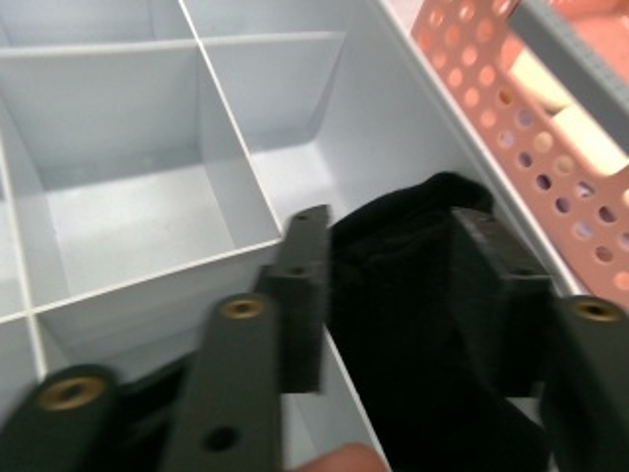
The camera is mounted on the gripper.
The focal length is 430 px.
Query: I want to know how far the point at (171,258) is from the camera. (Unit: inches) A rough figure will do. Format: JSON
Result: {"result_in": 7}
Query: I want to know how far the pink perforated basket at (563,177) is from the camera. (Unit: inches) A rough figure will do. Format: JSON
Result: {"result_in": 8}
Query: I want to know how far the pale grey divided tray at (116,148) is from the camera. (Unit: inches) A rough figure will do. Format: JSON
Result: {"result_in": 7}
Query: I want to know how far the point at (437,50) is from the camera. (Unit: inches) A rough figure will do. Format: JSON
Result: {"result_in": 9}
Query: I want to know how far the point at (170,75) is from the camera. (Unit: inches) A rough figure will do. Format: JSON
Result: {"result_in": 6}
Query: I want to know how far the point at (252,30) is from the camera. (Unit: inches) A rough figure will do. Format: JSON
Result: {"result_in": 9}
